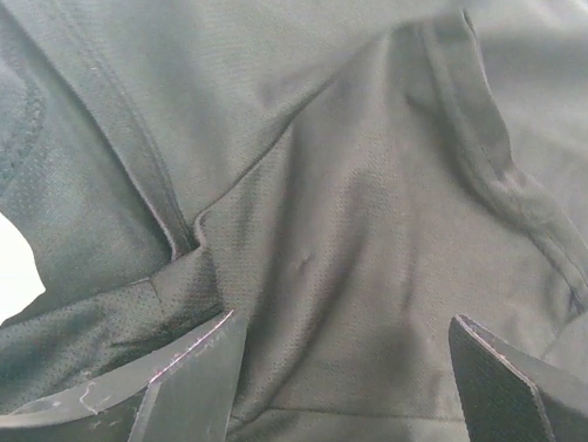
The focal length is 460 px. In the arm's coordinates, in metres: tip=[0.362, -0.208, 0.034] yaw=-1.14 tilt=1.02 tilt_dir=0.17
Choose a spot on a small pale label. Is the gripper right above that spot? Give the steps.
Small pale label: pixel (11, 281)
Where the gripper would land: (330, 324)
Gap right in the picture ≈ -0.093 m
Gap up in the picture ≈ 0.012 m
Picture right, in the arm's axes = (cos(yaw), sin(yaw)) = (cos(-1.14), sin(-1.14)) = (0.418, -0.909)
Picture up, in the arm's axes = (-sin(yaw), cos(yaw)) = (0.909, 0.418)
Move = gap right × picture right + gap up × picture up = -0.093 × (0.418, -0.909) + 0.012 × (0.909, 0.418) = (-0.028, 0.090) m
New position = tip + move = (0.362, -0.208) + (-0.028, 0.090) = (0.334, -0.118) m
Length of the move = √((-0.028)² + 0.090²) = 0.094 m
Lined up (within 0.02 m)? 0.094 ≥ 0.02, so no
